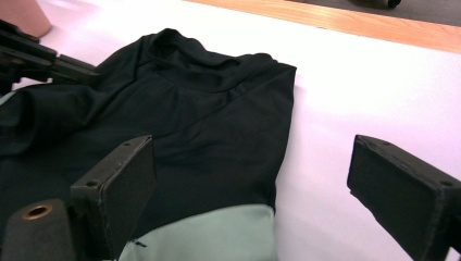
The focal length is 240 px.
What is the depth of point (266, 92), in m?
0.211
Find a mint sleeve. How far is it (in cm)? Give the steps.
Location: (207, 233)
Edge pixels: (147, 232), (273, 232)
Size in pixels = 273 − 147 = 126 px
True size ≈ 8.1 cm
Depth = focal length × true size ÷ size in pixels = 240 × 8.1 ÷ 126 = 15.4 cm
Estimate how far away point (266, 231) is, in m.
0.148
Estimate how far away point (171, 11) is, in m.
0.359
